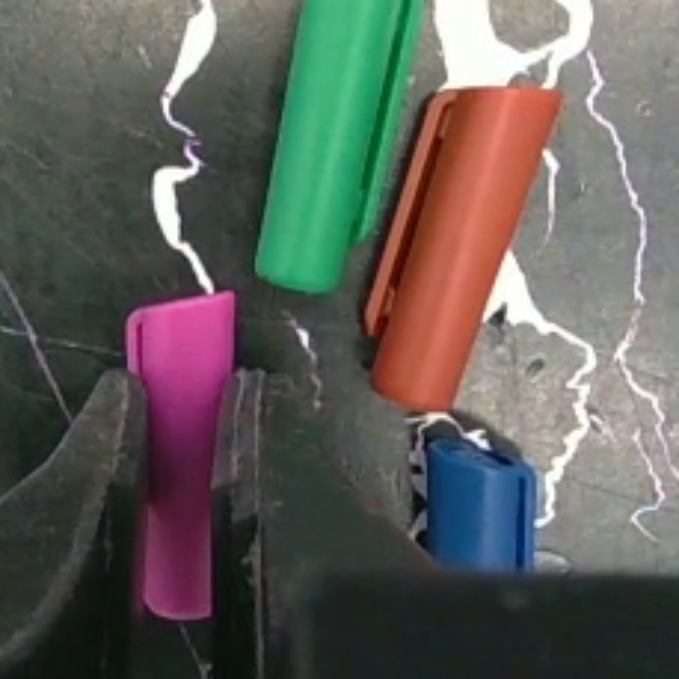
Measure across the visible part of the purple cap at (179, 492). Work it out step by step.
Actual size ≈ 4.1 cm
Endpoints: (179, 300), (179, 618)
Size in pixels = 618 - 300 = 318 px
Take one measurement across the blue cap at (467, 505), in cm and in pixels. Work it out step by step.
Actual size ≈ 1.3 cm
Endpoints: (428, 505), (535, 505)
Size in pixels = 535 - 428 = 107 px
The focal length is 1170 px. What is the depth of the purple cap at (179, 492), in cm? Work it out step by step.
Depth = focal length · actual size / size in pixels = 1170 · 4.1 / 318 = 15.1 cm
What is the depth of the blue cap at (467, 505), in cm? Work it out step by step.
Depth = focal length · actual size / size in pixels = 1170 · 1.3 / 107 = 14.2 cm
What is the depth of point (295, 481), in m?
0.10
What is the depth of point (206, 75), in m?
0.15
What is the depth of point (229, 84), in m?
0.15
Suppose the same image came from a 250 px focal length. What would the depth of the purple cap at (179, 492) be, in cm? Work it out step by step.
Depth = focal length · actual size / size in pixels = 250 · 4.1 / 318 = 3.2 cm
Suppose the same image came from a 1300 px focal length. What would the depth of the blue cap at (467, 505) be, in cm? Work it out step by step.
Depth = focal length · actual size / size in pixels = 1300 · 1.3 / 107 = 15.8 cm
